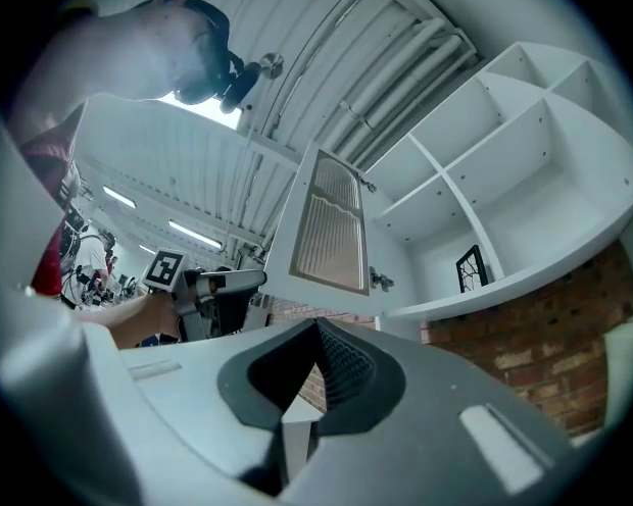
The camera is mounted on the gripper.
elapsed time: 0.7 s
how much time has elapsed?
0.7 seconds

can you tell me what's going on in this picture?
it's a wide fisheye view from a gripper looking up at a white wall cabinet with an open glass-paneled door, with a brick wall below it and a person off to the left.

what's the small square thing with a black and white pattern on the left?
it's a printed fiducial marker, like the ones used for tracking.

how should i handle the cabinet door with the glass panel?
gently, by its frame, not the glass

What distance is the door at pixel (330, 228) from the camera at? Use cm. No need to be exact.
40 cm

